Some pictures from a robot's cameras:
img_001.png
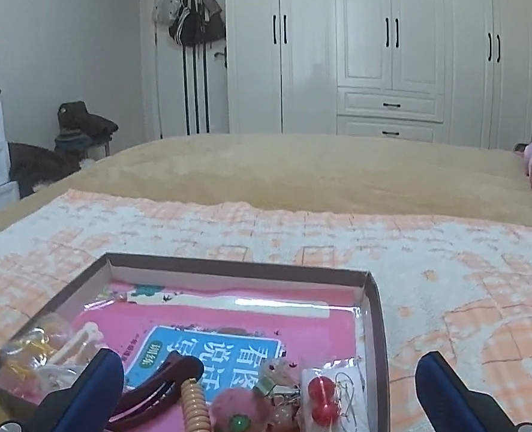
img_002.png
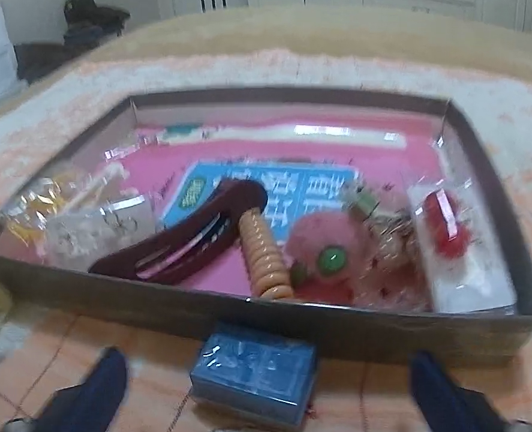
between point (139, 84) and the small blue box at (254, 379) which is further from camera point (139, 84)
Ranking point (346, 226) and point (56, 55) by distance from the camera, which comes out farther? point (56, 55)
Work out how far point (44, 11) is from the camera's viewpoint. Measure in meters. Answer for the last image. 1.70
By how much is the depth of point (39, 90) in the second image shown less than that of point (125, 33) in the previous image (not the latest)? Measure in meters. 2.25
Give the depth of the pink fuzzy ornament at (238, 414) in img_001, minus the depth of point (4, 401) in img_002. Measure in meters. 0.08
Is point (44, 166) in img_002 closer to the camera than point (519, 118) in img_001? yes
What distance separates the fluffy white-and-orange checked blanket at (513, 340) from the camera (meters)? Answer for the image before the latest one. 0.28
